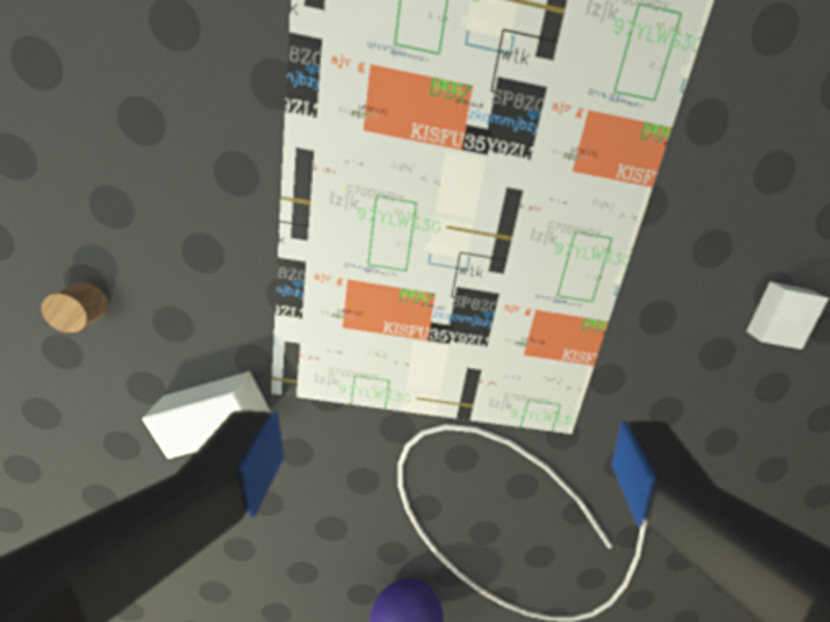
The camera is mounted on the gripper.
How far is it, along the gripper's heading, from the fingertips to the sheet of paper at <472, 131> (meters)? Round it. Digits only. 0.20
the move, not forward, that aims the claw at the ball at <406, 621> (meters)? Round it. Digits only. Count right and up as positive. (-0.04, -0.27)
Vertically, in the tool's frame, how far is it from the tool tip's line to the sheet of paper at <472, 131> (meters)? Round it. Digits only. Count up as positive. +0.05
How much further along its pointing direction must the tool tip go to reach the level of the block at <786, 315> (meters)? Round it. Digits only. 0.19
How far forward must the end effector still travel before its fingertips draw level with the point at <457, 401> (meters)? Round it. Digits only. 0.20
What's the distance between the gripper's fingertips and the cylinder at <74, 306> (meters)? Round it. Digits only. 0.28
